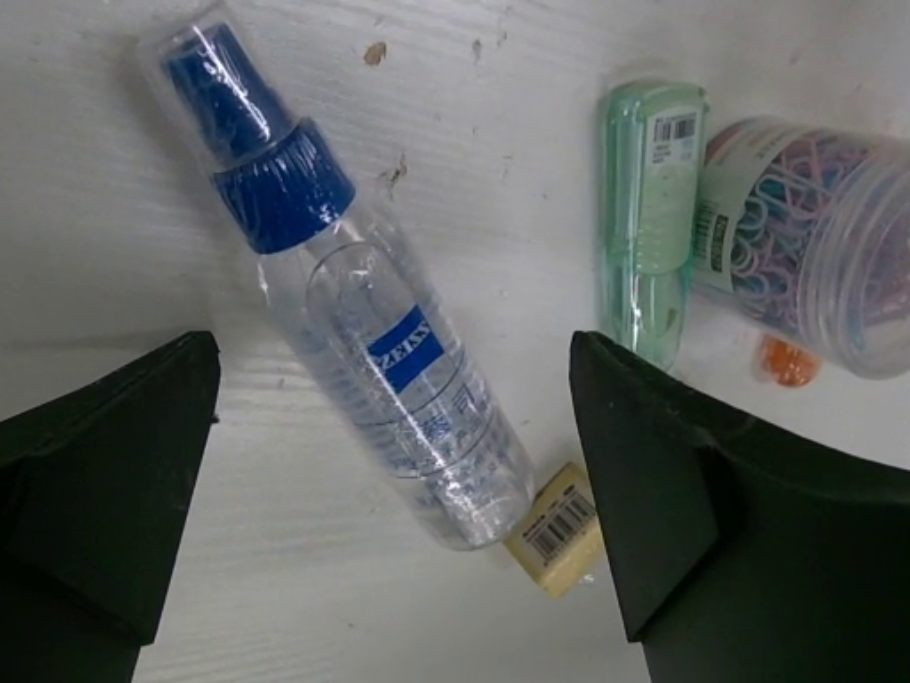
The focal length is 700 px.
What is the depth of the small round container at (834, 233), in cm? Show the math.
Real size ≈ 5.6 cm
Edges: (820, 355), (855, 134)
Apparent size = √((855 - 820)² + (355 - 134)²) = 224 px
Depth = focal length × real size / apparent size = 700 × 5.6 / 224 = 17.5 cm
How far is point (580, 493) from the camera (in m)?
0.20
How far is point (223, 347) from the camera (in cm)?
15.3
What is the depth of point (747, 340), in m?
0.23
